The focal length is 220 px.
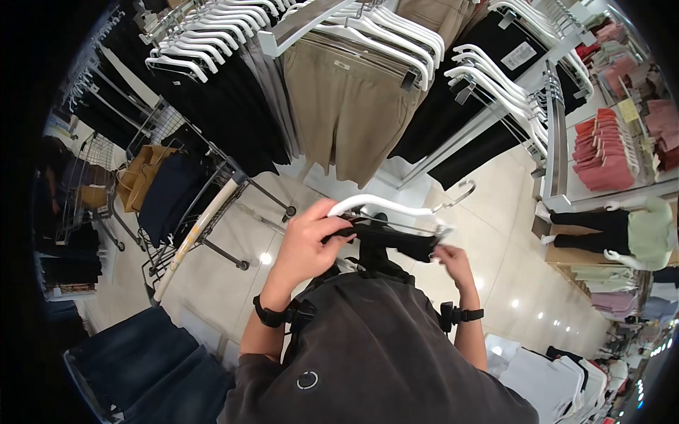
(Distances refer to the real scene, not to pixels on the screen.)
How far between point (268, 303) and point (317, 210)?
0.160 metres

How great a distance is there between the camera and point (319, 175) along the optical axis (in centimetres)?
140.7

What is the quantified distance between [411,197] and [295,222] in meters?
1.331

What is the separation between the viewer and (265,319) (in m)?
0.288

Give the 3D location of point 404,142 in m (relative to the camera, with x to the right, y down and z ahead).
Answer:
(0.207, -0.397, 1.058)

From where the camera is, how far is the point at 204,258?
1.045 meters

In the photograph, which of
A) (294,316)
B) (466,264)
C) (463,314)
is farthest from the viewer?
(466,264)

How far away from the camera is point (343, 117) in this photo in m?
0.543

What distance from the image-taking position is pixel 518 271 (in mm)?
1708

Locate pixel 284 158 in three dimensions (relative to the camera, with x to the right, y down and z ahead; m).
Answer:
(-0.399, -0.308, 1.002)

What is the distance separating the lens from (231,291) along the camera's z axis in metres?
1.129

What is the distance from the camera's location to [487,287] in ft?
5.198

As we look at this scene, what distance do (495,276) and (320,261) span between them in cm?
184.5

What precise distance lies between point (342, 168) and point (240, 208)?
931mm

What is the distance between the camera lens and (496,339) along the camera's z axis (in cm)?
165.7

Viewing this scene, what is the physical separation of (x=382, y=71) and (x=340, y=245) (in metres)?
0.334

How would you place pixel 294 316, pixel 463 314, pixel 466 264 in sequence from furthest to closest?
1. pixel 466 264
2. pixel 463 314
3. pixel 294 316

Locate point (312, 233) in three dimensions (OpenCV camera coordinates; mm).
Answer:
(-63, 17, 263)

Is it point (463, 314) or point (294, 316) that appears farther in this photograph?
point (463, 314)

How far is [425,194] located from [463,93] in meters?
1.241

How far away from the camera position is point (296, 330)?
0.334 metres

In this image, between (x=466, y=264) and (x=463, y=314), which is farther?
(x=466, y=264)
